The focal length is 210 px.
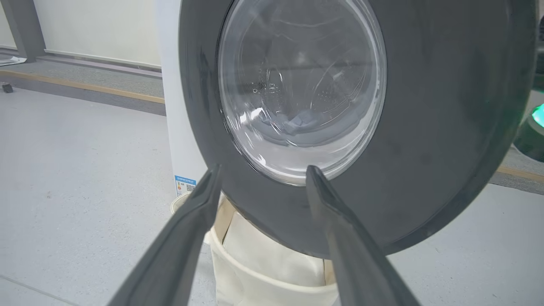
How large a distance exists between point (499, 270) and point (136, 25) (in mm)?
2009

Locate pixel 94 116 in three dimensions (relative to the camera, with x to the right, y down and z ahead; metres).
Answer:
(-1.027, -0.184, 1.192)

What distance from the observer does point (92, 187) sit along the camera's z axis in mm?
746

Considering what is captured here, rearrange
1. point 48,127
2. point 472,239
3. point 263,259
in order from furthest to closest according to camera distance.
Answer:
point 48,127, point 472,239, point 263,259

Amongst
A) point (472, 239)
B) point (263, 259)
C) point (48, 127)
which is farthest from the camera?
point (48, 127)

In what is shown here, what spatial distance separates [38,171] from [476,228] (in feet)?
5.67

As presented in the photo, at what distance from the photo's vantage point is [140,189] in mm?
766

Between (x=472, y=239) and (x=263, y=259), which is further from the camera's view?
(x=472, y=239)

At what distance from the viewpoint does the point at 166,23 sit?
1.297 feet

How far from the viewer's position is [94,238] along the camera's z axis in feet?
1.91

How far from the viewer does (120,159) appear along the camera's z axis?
898mm

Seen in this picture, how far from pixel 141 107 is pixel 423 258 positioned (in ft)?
5.53

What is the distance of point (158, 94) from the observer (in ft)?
4.33

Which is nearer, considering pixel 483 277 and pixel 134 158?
pixel 483 277

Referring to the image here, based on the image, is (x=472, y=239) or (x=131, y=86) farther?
(x=131, y=86)

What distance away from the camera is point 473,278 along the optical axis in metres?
0.61

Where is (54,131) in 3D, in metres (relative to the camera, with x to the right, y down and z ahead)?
(-1.092, -0.085, 1.011)

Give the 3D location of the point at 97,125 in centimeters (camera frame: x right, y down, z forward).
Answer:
(-93.8, -12.3, 111.0)

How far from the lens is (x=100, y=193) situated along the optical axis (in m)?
0.73

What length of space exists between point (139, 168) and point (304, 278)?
76.5 centimetres

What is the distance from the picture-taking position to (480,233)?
0.77 metres

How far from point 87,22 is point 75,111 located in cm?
55.5

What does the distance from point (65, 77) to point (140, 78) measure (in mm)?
520
